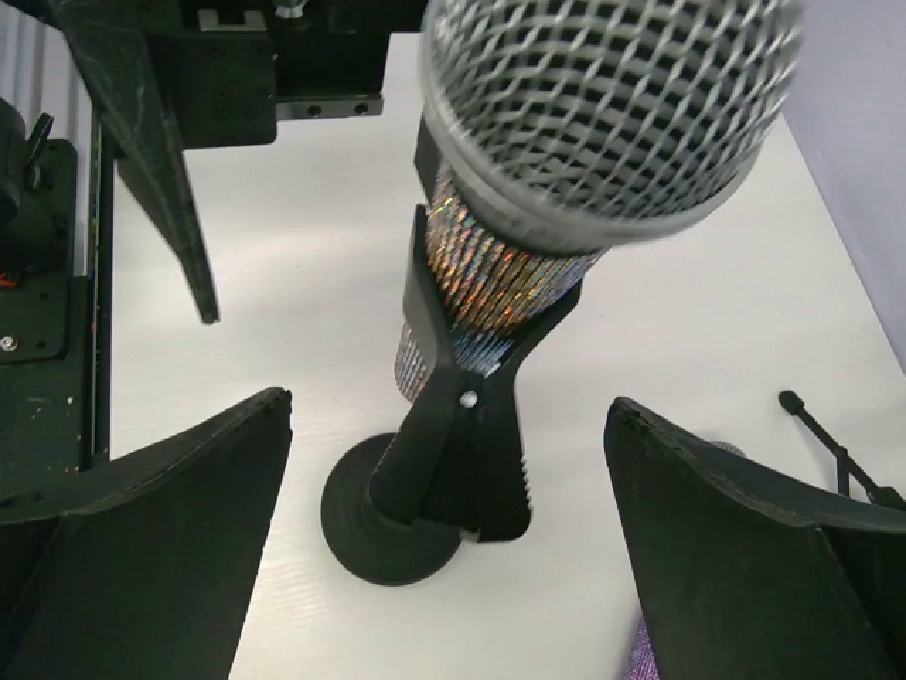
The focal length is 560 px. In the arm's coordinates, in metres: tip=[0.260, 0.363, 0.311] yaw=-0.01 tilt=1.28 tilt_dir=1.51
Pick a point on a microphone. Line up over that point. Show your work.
Microphone: pixel (596, 126)
Spot straight below the gripper: (444, 406)
Gap right in the picture ≈ 0.010 m
Gap up in the picture ≈ 0.018 m
Picture right, in the arm's axes = (cos(yaw), sin(yaw)) = (cos(-0.01), sin(-0.01)) = (1.000, -0.010)
Picture up, in the arm's axes = (-sin(yaw), cos(yaw)) = (0.010, 1.000)
Move = gap right × picture right + gap up × picture up = 0.010 × (1.000, -0.010) + 0.018 × (0.010, 1.000) = (0.010, 0.018) m
Target = tip + move = (0.260, 0.363) + (0.010, 0.018) = (0.270, 0.381) m
Distance to move = √(0.010² + 0.018²) = 0.021 m
Lined up before moving (within 0.02 m)? 0.021 ≥ 0.02, so no
